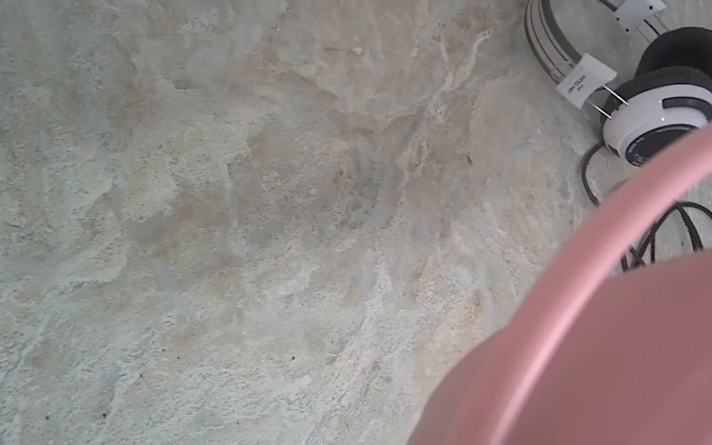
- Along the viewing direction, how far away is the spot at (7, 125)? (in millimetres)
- About 294mm from the camera.
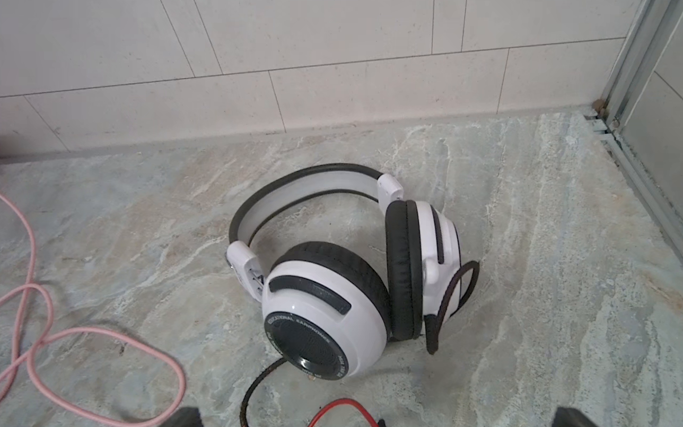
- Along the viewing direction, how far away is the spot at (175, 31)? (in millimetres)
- About 456mm from the camera.
